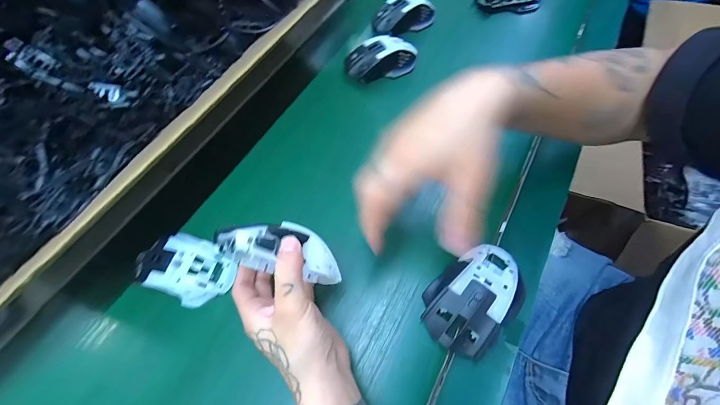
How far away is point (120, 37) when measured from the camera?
0.361 m

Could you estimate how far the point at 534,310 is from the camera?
43.7 cm

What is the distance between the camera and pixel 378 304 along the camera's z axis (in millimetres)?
327

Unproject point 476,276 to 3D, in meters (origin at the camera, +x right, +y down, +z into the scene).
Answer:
(0.110, 0.070, 0.301)

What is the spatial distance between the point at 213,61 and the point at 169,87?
6.6 centimetres

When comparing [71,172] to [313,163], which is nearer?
[71,172]

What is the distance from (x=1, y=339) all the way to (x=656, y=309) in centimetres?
63.0

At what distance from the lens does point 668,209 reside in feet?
2.004

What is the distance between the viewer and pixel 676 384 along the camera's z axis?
22.5cm

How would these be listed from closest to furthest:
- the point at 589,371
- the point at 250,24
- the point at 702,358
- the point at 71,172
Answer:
the point at 702,358, the point at 71,172, the point at 589,371, the point at 250,24

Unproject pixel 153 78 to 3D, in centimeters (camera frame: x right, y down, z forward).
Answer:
(-23.8, -14.3, 36.5)

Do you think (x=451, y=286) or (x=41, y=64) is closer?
(x=451, y=286)

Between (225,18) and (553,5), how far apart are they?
2.348 ft

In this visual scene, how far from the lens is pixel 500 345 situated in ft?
0.985

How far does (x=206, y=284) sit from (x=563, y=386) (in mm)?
410

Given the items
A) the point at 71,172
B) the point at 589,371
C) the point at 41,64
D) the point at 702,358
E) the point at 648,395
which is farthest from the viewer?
the point at 589,371

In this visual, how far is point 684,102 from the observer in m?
0.289

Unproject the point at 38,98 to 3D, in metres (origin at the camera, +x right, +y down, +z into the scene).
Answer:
(-0.334, -0.108, 0.329)

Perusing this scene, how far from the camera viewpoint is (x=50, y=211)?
0.277 meters

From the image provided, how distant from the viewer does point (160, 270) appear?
1.066 ft

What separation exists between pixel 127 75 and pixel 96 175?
0.122 meters

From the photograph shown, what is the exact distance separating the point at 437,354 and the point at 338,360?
11.2cm
